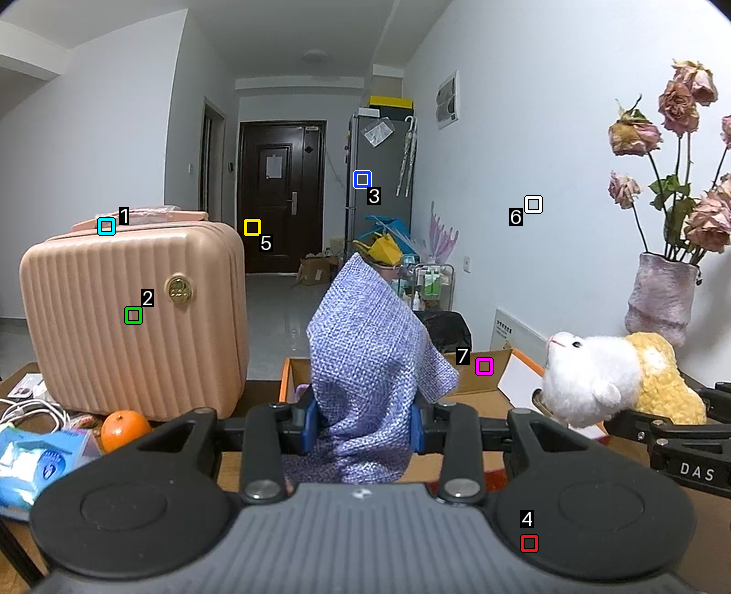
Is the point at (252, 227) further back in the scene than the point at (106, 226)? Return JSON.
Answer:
{"result": true}
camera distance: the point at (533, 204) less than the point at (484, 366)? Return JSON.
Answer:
{"result": false}
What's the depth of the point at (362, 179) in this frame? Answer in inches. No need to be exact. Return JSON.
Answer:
{"result_in": 110}
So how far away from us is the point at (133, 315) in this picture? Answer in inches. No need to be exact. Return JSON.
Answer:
{"result_in": 12}
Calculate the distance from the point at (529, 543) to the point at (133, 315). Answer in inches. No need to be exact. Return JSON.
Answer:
{"result_in": 15}
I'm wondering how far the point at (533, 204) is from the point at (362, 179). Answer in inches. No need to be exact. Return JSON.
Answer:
{"result_in": 74}
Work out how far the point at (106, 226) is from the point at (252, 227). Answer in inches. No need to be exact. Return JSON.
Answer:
{"result_in": 174}
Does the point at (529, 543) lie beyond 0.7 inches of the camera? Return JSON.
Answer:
{"result": true}
